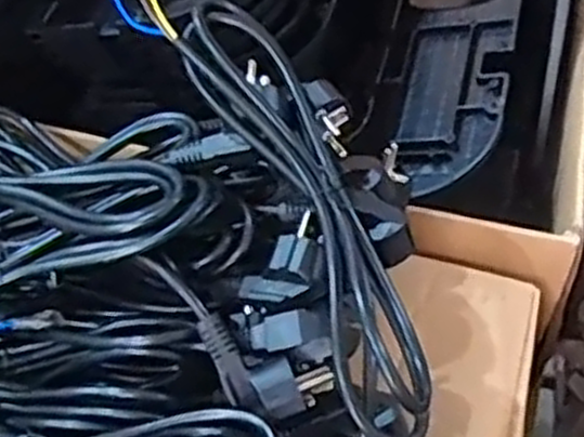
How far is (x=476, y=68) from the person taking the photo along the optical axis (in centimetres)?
65.3

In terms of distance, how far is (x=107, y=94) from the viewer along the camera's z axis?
0.639 metres

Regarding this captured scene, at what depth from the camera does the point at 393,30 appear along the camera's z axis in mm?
738

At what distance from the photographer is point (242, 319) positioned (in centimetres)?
49.1

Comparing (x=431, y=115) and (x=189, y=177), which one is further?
(x=431, y=115)

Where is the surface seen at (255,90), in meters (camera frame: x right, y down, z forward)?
(-0.019, -0.068, 0.462)

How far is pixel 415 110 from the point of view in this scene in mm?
655

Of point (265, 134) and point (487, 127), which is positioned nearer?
point (265, 134)

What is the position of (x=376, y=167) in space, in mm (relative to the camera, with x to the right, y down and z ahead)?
(48, -29, 495)

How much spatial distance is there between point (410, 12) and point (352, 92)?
0.096 m

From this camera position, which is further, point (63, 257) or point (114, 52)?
point (114, 52)

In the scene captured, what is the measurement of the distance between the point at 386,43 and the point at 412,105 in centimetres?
9.6

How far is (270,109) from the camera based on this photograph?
459 mm

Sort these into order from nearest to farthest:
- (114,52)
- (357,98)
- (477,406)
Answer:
(477,406)
(114,52)
(357,98)

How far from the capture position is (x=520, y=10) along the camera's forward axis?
694 millimetres

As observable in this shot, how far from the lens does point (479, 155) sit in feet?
2.001

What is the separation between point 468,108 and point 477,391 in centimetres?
21.1

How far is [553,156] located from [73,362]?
0.395 meters

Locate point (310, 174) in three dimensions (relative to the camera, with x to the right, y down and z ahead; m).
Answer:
(0.010, -0.023, 0.448)

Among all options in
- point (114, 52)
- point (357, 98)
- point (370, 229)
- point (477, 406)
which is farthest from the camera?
point (357, 98)

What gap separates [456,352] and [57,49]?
0.348m

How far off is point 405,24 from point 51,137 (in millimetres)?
307

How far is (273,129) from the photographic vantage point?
1.493ft
